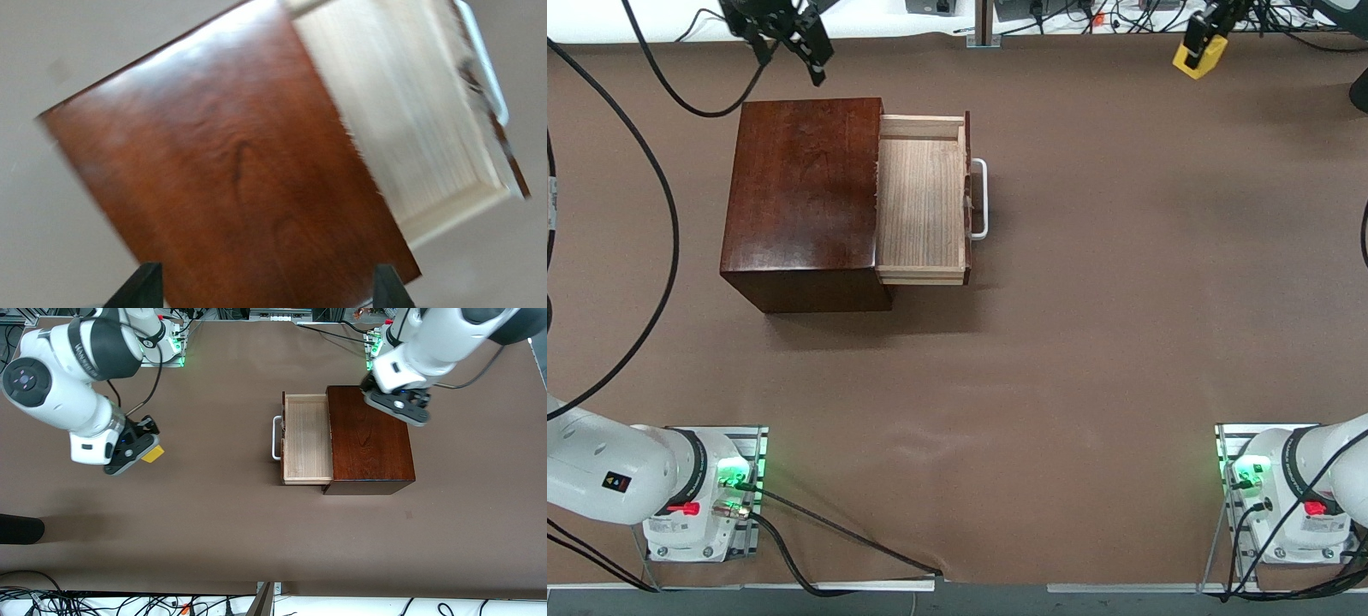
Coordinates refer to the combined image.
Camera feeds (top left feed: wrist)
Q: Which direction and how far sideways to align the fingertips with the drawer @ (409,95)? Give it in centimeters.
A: 15.8 cm to the right
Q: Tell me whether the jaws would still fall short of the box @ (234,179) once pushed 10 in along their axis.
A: nope
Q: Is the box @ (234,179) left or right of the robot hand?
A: left
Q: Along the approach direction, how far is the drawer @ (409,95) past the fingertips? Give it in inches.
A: 11.6 in
